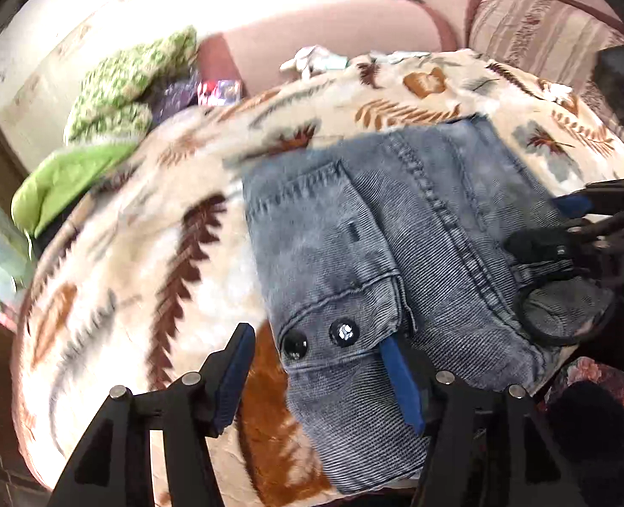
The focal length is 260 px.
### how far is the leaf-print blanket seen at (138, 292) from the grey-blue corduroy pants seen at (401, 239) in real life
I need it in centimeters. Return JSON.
{"value_cm": 22.8}

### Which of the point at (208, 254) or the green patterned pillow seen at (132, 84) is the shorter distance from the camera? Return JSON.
{"value": "point at (208, 254)"}

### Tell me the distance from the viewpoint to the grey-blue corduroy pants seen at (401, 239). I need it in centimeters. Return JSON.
{"value_cm": 12.4}

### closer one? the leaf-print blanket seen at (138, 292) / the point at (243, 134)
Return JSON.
{"value": "leaf-print blanket seen at (138, 292)"}

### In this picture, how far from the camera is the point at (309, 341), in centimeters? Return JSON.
{"value_cm": 11.8}

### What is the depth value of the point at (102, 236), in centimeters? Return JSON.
{"value_cm": 31.0}

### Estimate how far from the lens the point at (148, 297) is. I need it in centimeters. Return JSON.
{"value_cm": 19.9}

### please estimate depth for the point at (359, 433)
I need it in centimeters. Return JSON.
{"value_cm": 8.6}

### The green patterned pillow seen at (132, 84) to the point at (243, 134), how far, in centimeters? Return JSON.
{"value_cm": 39.9}

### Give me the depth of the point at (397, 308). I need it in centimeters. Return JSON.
{"value_cm": 10.6}

